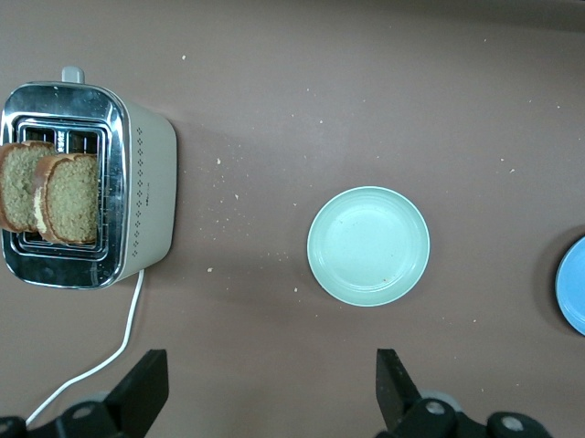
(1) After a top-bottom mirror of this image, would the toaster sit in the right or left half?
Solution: left
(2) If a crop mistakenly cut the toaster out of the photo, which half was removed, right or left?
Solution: left
